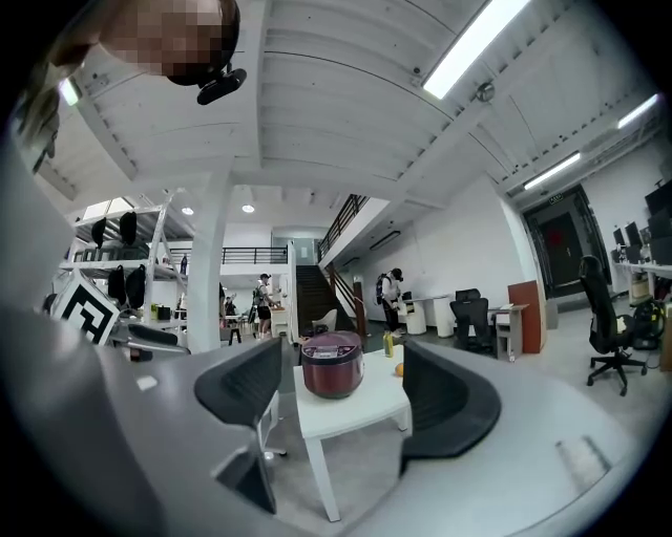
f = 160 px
Relative to the camera, the spot at [442, 336] sits at a depth of 7.8 ft.
Out of the spot at [438, 148] and the spot at [416, 315], closest to the camera is the spot at [438, 148].
The distance from the camera to the spot at [390, 185] exceeds that to the spot at [281, 153] by 1.9 ft.
The depth of the spot at [415, 286] is 11.2 ft.
